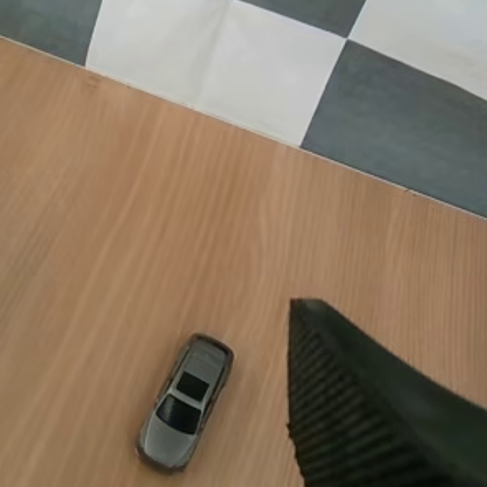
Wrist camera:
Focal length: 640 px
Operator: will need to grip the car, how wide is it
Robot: Somewhere near 2.4 centimetres.
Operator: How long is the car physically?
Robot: Probably 6.3 centimetres.
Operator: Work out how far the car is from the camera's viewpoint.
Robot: 29.0 centimetres from the camera.
